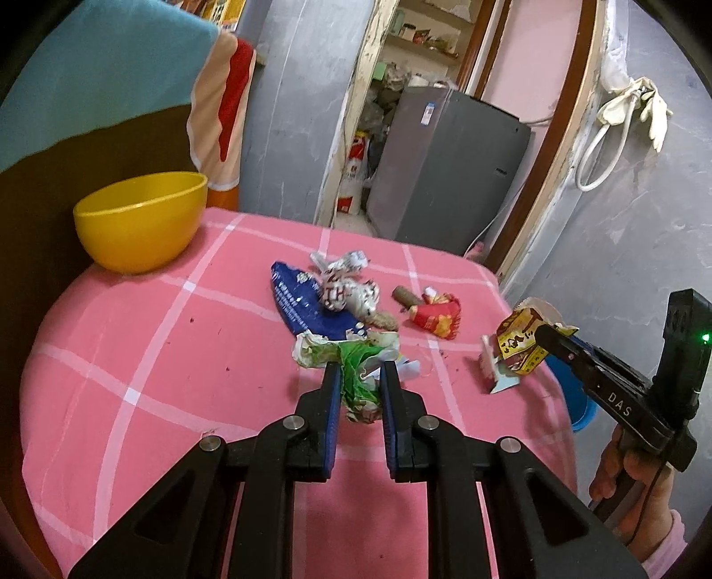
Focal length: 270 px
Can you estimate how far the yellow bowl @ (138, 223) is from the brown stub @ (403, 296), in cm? 23.8 cm
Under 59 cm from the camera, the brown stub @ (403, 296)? Yes
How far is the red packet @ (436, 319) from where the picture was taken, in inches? 9.0 in
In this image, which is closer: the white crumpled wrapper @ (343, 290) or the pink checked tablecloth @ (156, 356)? The pink checked tablecloth
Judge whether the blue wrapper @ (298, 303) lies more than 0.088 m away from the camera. Yes
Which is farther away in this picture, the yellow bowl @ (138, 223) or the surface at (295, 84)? The surface at (295, 84)
